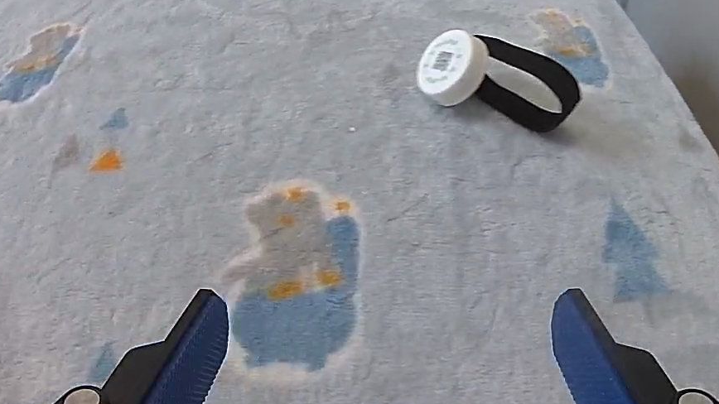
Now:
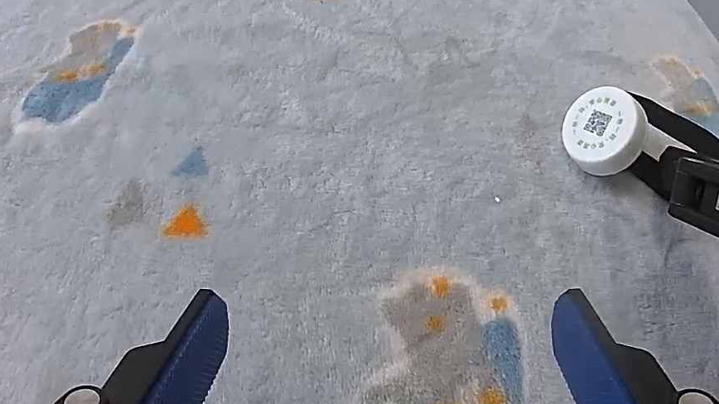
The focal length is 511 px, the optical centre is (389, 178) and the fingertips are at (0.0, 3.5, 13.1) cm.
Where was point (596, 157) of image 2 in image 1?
[440, 88]
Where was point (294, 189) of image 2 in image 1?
[189, 132]
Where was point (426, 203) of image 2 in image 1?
[291, 134]
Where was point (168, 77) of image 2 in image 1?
[103, 61]
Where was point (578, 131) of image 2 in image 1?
[428, 70]
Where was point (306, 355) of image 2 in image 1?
[184, 247]
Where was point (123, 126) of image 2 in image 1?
[67, 99]
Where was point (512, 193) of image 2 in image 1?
[366, 123]
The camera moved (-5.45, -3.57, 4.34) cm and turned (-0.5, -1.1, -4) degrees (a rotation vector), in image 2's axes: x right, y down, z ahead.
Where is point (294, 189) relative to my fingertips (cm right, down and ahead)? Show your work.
In image 1: (189, 132)
Lens distortion: too large to triangulate
Estimated depth ≈ 19.2 cm
Right of the camera = (x - centre x) · depth / focal length = (294 - 389) · 19.2 / 511 = -3.6 cm
Down from the camera = (y - centre y) · depth / focal length = (189 - 178) · 19.2 / 511 = 0.4 cm
From the fingertips = (right, down, depth) - fingertips = (-3.6, 0.4, 19.2) - (0.0, 3.5, 13.1) = (-3.6, -3.1, 6.1) cm
Would closing now pinch that exact spot? no
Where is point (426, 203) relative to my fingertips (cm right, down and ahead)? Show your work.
In image 1: (291, 134)
Lens distortion: small
Corrected for the turn = (291, 134) rotated by (0.5, 1.1, 4) degrees = (304, 123)
Disparity in x = 304 - 426 = -122 px
Pixels from centre = 304 - 389 = -85 px
Depth = (focal length · move right - pixels from centre · move ahead) / disparity = (511 · (-5.45) - (-85) · 4.34) / (-122) = (-2784.95 - (-368.9)) / (-122) = -2416.05 / (-122) = 19.8 cm
Right of the camera = (x - centre x) · depth / focal length = (426 - 389) · 19.8 / 511 = 1.4 cm
Down from the camera = (y - centre y) · depth / focal length = (203 - 178) · 19.8 / 511 = 1.0 cm
From the fingertips = (right, down, depth) - fingertips = (1.4, 1.0, 19.8) - (0.0, 3.5, 13.1) = (1.4, -2.5, 6.7) cm
Would closing now pinch that exact spot? no
